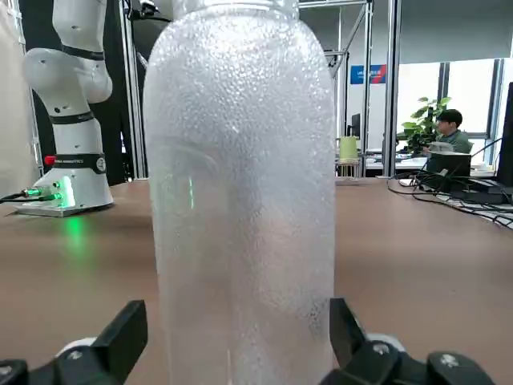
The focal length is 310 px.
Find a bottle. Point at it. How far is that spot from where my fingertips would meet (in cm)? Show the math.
Where the fingertips would meet: pixel (240, 302), depth: about 15.6 cm
Bottle: pixel (239, 116), depth: about 11.1 cm
Forward = object depth - fingertip depth = 11.1 - 15.6 = -4.5 cm
Right of the fingertips: about 0.2 cm
Down from the fingertips: about -8.2 cm
Straight-line distance = sqrt(forward^2 + right^2 + down^2) = sqrt((-4.5)^2 + 0.2^2 + (-8.2)^2) = 9.4 cm
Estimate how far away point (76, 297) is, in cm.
35.8
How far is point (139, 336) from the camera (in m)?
0.131
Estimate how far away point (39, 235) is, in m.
0.597
